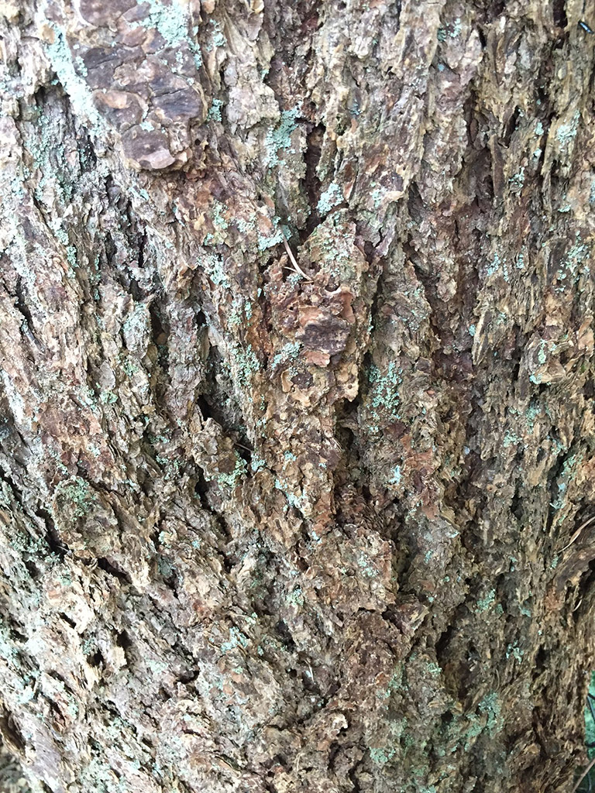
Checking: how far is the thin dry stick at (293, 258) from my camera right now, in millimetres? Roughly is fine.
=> 400mm
